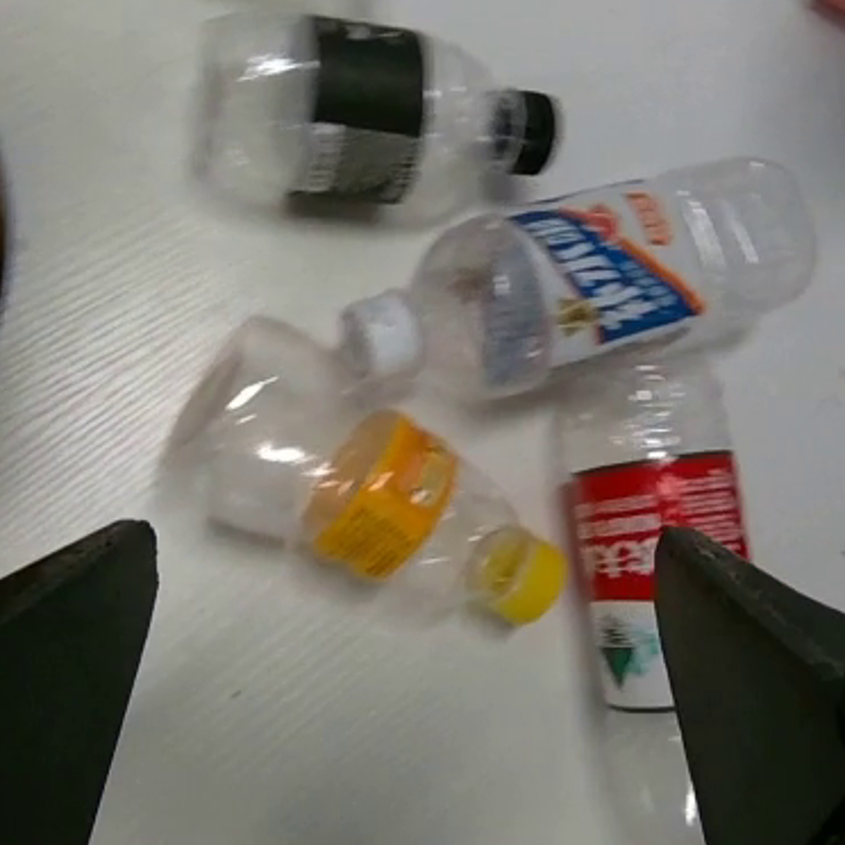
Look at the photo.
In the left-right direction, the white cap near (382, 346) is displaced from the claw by 1.3 centimetres left.
